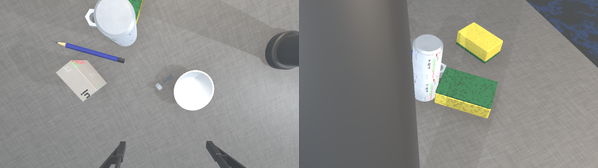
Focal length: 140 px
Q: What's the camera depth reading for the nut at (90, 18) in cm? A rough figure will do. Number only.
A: 28
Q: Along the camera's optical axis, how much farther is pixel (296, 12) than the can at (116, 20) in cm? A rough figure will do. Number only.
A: 15
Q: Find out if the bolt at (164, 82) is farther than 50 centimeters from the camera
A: No.
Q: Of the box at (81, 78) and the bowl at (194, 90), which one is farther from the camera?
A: bowl
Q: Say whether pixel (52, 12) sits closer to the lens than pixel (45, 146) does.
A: Yes.
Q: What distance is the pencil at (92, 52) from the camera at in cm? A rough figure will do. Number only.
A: 30
